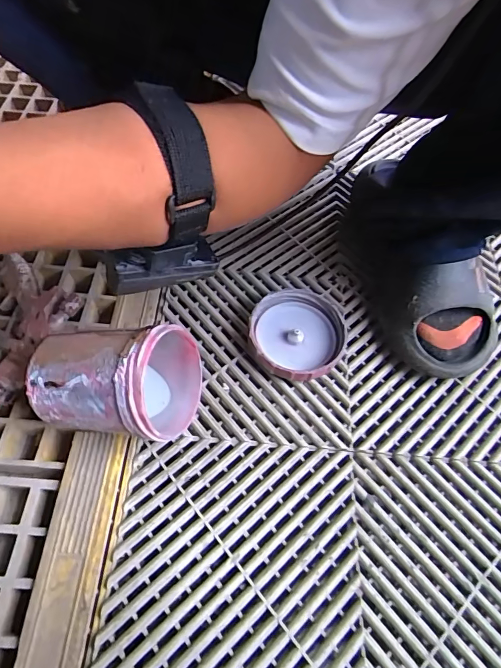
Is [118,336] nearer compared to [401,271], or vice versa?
[118,336]

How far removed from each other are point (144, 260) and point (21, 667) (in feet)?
0.997

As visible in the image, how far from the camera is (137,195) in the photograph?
0.181m

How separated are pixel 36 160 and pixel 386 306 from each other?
1.156 ft

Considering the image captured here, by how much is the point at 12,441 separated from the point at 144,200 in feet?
1.023

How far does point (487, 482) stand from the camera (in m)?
0.352

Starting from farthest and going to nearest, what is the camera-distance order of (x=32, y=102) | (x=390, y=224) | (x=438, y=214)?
1. (x=32, y=102)
2. (x=390, y=224)
3. (x=438, y=214)

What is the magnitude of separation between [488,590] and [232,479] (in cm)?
21.7

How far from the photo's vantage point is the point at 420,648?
29.4 cm

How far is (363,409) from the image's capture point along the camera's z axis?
390 millimetres

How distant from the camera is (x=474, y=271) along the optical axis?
0.396m

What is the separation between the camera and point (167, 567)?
1.029ft

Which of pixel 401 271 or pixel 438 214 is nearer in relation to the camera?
pixel 438 214

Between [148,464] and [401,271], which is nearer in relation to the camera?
[148,464]

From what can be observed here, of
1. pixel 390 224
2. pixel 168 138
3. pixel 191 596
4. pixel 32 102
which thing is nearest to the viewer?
pixel 168 138

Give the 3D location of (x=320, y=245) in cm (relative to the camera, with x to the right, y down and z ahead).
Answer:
(8.6, -10.9, 49.1)

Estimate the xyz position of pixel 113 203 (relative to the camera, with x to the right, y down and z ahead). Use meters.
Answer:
(-0.061, -0.058, 0.176)

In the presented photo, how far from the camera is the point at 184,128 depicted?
7.59 inches

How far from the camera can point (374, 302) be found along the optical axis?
43.6cm

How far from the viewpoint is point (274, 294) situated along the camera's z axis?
1.369 ft

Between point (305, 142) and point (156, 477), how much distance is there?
0.933ft

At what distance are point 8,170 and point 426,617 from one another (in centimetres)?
38.8

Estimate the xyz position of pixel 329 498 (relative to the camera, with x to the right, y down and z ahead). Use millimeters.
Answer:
(69, 143, 347)
